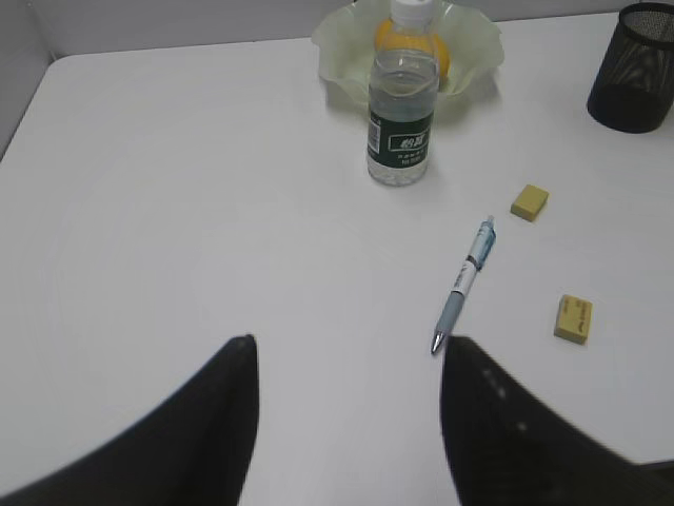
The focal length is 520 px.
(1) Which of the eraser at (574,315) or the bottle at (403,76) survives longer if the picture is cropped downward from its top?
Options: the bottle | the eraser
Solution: the eraser
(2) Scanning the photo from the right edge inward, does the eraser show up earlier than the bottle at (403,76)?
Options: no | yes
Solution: yes
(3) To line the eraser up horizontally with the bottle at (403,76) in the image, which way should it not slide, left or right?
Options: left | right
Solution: right
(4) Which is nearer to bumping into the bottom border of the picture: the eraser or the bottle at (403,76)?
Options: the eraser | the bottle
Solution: the eraser
